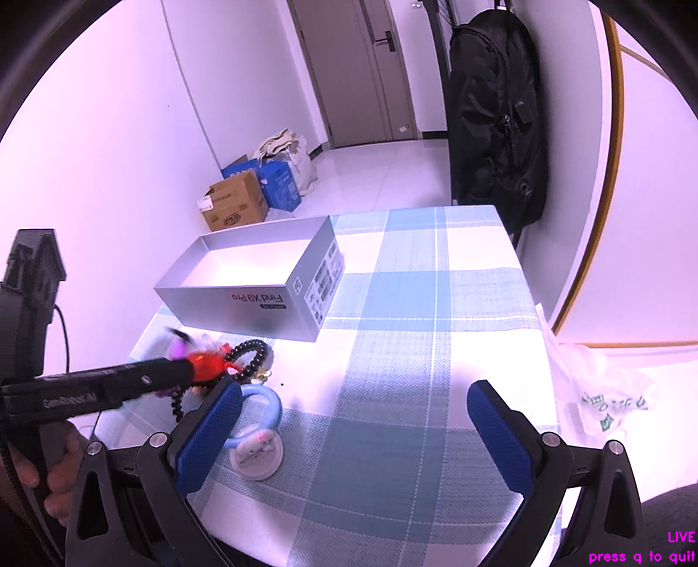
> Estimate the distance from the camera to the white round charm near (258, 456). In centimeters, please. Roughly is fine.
15 centimetres
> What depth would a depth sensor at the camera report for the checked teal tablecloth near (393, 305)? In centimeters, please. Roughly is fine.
22 centimetres
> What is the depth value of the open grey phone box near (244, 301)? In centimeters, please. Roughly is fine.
20 centimetres
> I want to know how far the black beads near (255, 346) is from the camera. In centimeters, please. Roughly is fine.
22 centimetres
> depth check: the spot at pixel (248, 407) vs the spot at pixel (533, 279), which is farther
the spot at pixel (533, 279)
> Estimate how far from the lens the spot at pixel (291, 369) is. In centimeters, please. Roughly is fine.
20 centimetres
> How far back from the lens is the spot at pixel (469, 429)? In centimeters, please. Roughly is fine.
14 centimetres
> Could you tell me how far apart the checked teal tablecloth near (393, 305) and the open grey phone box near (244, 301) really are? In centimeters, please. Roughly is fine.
12 centimetres
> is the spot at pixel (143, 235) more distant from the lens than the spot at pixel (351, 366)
yes
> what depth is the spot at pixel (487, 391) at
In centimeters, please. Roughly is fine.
9 centimetres
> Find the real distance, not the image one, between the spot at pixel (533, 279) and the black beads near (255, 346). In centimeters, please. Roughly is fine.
55 centimetres
